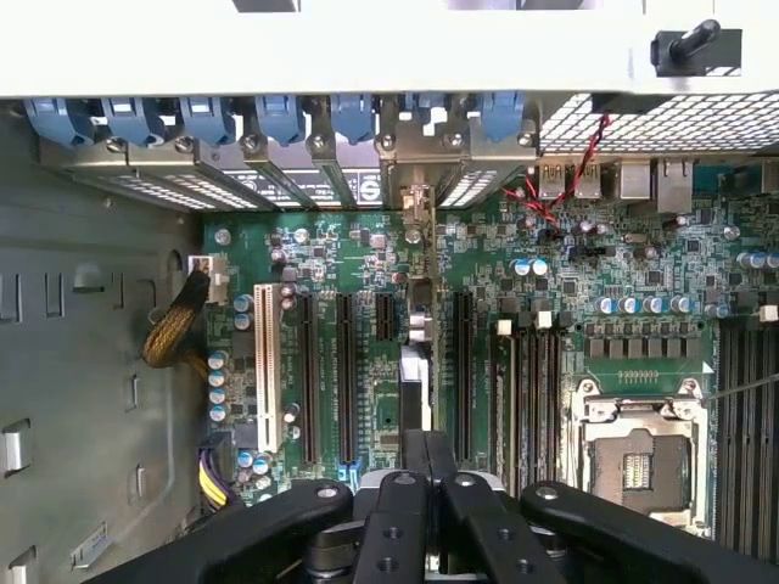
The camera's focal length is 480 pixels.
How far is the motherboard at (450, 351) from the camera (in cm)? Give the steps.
Physical size ≈ 27.4 cm
Edge pixels: (209, 351), (722, 351)
Apparent size = 722 - 209 = 513 px
Distance = focal length * physical size / apparent size = 480 * 27.4 / 513 = 25.6 cm
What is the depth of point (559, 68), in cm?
10.0
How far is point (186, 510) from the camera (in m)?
0.241
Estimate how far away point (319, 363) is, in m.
0.252
